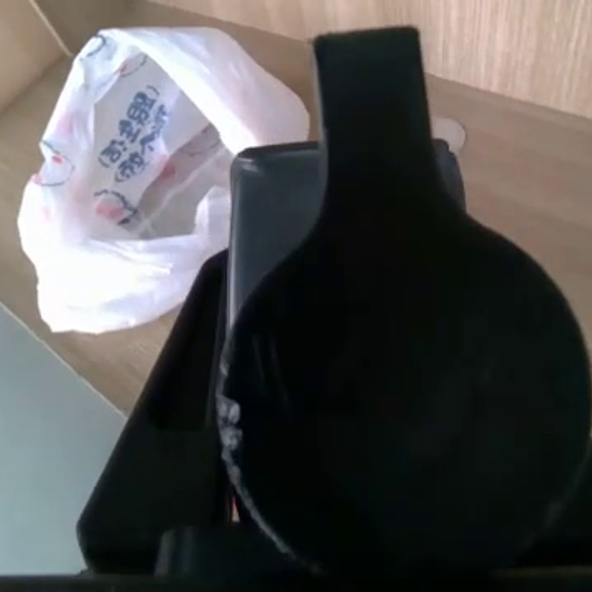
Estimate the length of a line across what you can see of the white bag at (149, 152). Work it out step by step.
Physical span ≈ 30.8 cm
Opposite edges: (40, 301), (232, 41)
Apparent span = sqrt((232 - 40)^2 + (301 - 41)^2) = 323 px
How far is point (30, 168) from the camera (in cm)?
70.1
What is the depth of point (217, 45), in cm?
50.8
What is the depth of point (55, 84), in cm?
79.2
